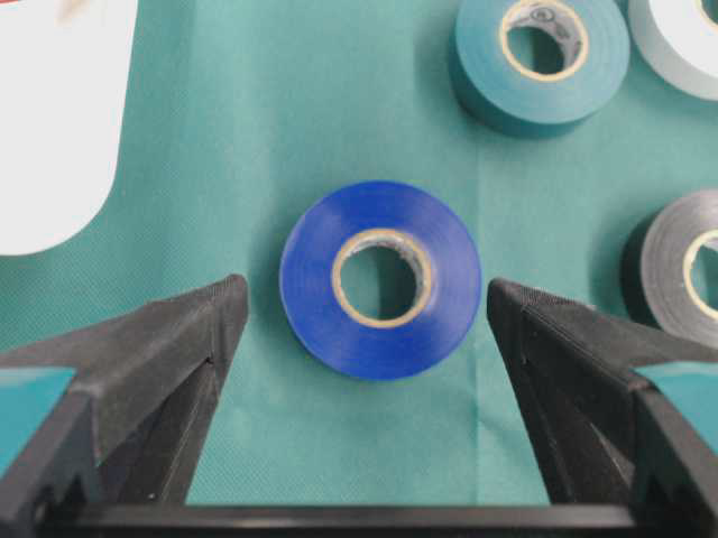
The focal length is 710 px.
Give the depth of the point at (x=176, y=21) relative to the camera. Answer in mm.

Approximately 289 millimetres.

Camera distance of the point at (x=202, y=53) (mm)?

That's 288 millimetres.

Tell me the distance from the camera to the blue roll near (x=380, y=279). Answer in mm.

Its depth is about 276 millimetres.

Any idea how far the point at (x=166, y=413) is from the blue roll near (x=380, y=279) (mm)?

Straight line: 150 millimetres.

Please report the distance between the lens and the point at (x=185, y=144). Answer in mm.

It's roughly 280 millimetres from the lens.

how far away is the point at (x=610, y=488) from the point at (x=393, y=297)
Answer in mm.

About 158 millimetres apart.

Give me the depth of the point at (x=393, y=297). Answer in mm.

About 275 millimetres from the camera.

Please estimate how far the point at (x=191, y=186) lies from the point at (x=185, y=144). Answer in mm.

roughly 18 millimetres

